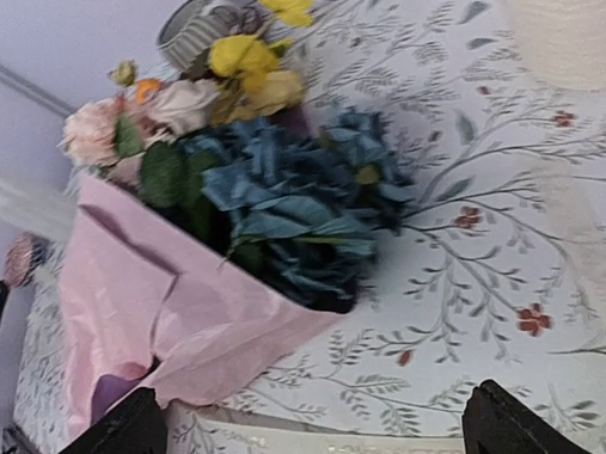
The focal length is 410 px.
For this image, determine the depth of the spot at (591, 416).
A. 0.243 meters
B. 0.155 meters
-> B
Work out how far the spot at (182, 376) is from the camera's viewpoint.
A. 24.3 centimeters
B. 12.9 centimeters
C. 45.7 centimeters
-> A
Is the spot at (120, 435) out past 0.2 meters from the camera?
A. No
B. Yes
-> A
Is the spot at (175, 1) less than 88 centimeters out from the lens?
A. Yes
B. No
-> A
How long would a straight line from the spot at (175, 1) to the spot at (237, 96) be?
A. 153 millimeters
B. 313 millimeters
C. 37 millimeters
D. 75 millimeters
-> B
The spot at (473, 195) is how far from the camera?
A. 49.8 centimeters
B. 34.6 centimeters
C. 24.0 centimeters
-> C
